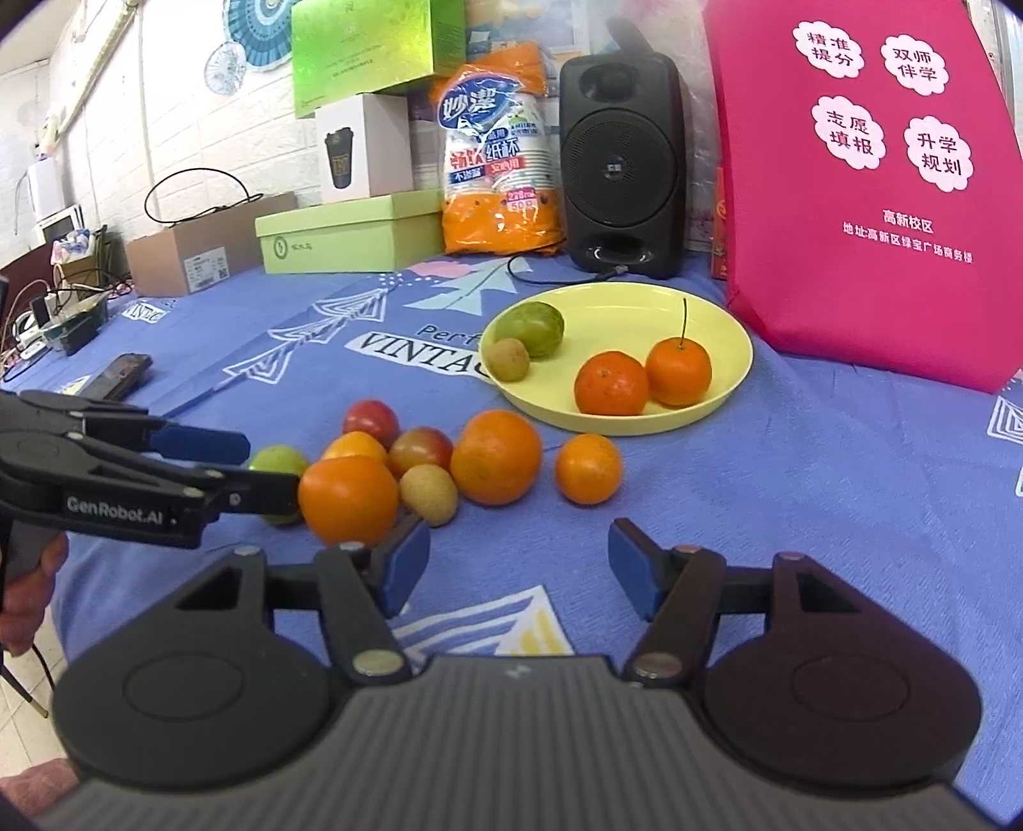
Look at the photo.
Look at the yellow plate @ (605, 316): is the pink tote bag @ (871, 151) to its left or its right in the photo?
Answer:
right
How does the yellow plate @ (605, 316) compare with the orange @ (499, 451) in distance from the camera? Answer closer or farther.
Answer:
farther
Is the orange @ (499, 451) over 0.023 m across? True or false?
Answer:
True.
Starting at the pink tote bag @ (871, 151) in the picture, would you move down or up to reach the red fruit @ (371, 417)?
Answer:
down
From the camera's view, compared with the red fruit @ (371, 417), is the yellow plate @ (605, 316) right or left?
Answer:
right
